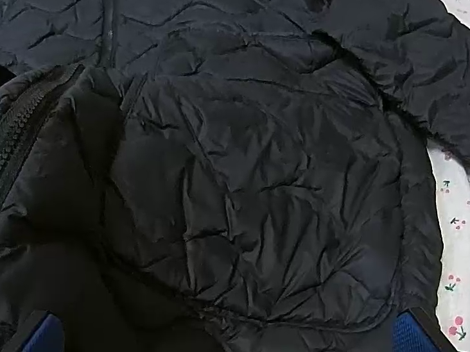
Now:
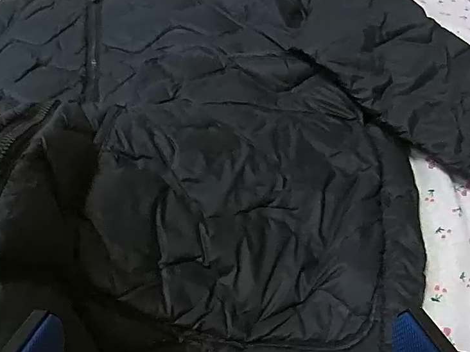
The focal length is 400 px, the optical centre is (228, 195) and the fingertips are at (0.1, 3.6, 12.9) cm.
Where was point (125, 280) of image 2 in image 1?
[150, 250]
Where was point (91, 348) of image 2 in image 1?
[116, 319]
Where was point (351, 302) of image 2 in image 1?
[370, 285]
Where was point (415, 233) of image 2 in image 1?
[433, 221]
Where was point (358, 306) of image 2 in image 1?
[378, 288]
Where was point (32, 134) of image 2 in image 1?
[60, 94]
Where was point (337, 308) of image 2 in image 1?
[357, 289]
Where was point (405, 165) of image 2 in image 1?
[423, 155]
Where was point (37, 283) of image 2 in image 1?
[67, 246]
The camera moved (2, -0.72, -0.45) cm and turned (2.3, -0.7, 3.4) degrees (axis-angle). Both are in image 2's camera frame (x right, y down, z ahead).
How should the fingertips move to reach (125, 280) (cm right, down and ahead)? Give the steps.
In image 1: (150, 250)
Lens distortion: too large to triangulate
Estimated depth ~ 21.2 cm
Right of the camera ~ -5.7 cm
Down from the camera ~ 4.7 cm
Offset = (right, down, depth) - fingertips = (-5.7, 4.7, 21.2) - (0.1, 3.6, 12.9) = (-5.8, 1.1, 8.3) cm
Would closing now pinch that exact spot? no
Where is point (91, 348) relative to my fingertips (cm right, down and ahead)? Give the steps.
In image 1: (116, 319)
Lens distortion: too large to triangulate
Estimated depth ~ 17.1 cm
Right of the camera ~ -6.5 cm
Down from the camera ~ 7.2 cm
Offset = (right, down, depth) - fingertips = (-6.5, 7.2, 17.1) - (0.1, 3.6, 12.9) = (-6.6, 3.6, 4.2) cm
Would closing now pinch that exact spot? no
